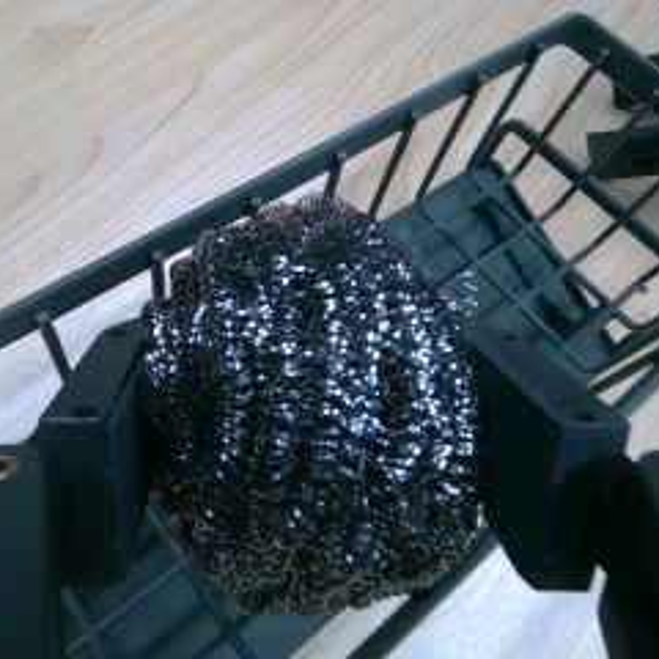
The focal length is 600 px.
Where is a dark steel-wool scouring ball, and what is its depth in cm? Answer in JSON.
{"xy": [314, 405], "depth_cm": 7.3}
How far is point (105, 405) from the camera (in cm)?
7.4
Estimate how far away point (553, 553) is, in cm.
7.2
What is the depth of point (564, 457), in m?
0.07
